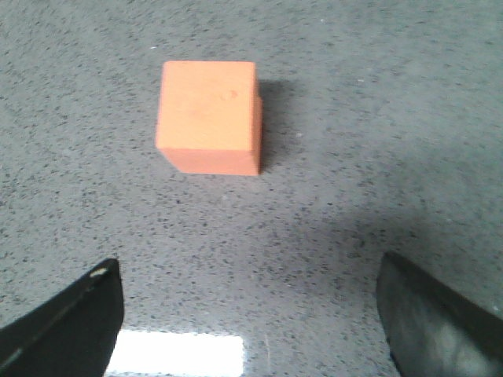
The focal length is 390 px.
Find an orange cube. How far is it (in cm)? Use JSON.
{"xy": [210, 104], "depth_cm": 24.6}
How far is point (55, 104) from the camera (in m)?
0.324
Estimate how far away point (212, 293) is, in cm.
27.8
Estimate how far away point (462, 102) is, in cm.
29.6
